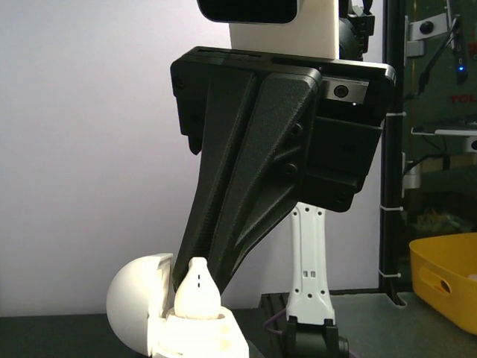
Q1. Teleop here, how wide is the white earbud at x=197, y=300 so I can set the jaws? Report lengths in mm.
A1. 14

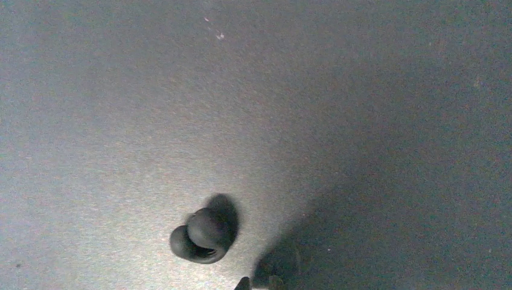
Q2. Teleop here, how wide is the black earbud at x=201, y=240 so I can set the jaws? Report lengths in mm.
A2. 23

